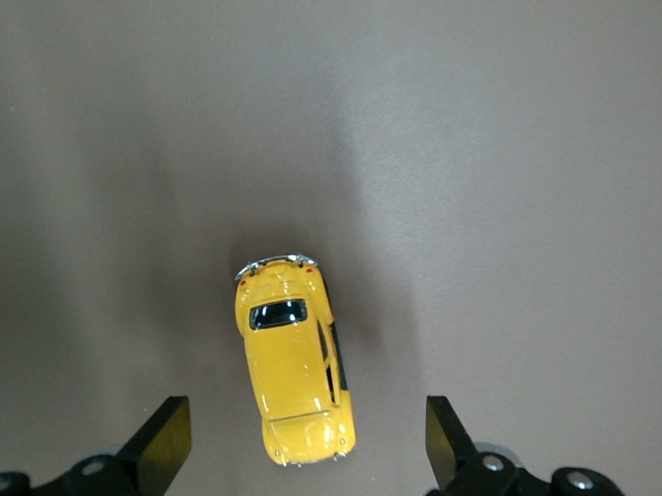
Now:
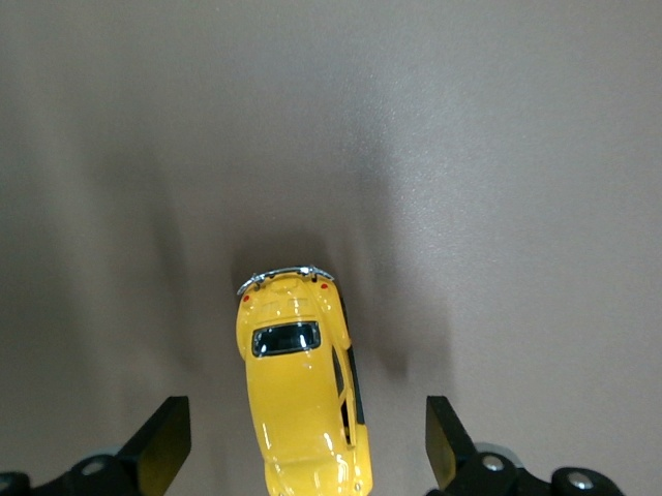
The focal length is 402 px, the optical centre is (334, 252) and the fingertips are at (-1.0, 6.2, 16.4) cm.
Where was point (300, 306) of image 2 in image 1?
[289, 287]
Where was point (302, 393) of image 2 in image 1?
[293, 358]
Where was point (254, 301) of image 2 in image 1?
[250, 285]
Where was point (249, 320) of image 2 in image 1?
[246, 301]
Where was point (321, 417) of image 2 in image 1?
[309, 379]
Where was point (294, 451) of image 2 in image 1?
[287, 409]
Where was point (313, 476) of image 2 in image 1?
[305, 436]
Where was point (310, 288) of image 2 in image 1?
[297, 272]
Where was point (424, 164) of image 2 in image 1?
[391, 166]
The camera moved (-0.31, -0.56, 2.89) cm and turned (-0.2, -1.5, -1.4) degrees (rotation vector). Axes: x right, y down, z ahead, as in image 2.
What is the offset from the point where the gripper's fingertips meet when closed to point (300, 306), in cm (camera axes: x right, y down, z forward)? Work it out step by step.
In image 1: (289, 287)
Lens distortion: small
With the camera's turn undone = (289, 287) rotated by (0.2, 1.5, 1.4) degrees = (299, 285)
Parallax in y = 285 - 306 = -21 px
Pixels from centre = 285 - 252 = 33 px
Depth = (focal length * move down - pixels from centre * move ahead) / parallax = (402 * (-0.56) - 33 * 2.89) / (-21) = (-225.12 - 95.37) / (-21) = -320.49 / (-21) = 15.3 cm
Right of the camera = (x - centre x) * depth / focal length = (300 - 334) * 15.3 / 402 = -1.3 cm
Down from the camera = (y - centre y) * depth / focal length = (306 - 252) * 15.3 / 402 = 2.1 cm
Offset = (right, down, depth) - fingertips = (-1.3, 2.1, 15.3) - (-1.0, 6.2, 16.4) = (-0.3, -4.1, -1.1) cm
Is that point where the fingertips would close? no
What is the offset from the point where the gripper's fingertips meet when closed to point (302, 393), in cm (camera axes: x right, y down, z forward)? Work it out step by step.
In image 1: (293, 358)
Lens distortion: small
With the camera's turn undone = (293, 358) rotated by (0.2, 1.5, 1.4) degrees = (301, 355)
Parallax in y = 355 - 393 = -38 px
Pixels from centre = 355 - 252 = 103 px
Depth = (focal length * move down - pixels from centre * move ahead) / parallax = (402 * (-0.56) - 103 * 2.89) / (-38) = (-225.12 - 297.67) / (-38) = -522.79 / (-38) = 13.8 cm
Right of the camera = (x - centre x) * depth / focal length = (302 - 334) * 13.8 / 402 = -1.1 cm
Down from the camera = (y - centre y) * depth / focal length = (393 - 252) * 13.8 / 402 = 4.8 cm
Offset = (right, down, depth) - fingertips = (-1.1, 4.8, 13.8) - (-1.0, 6.2, 16.4) = (-0.1, -1.4, -2.6) cm
Is that point where the fingertips would close? maybe
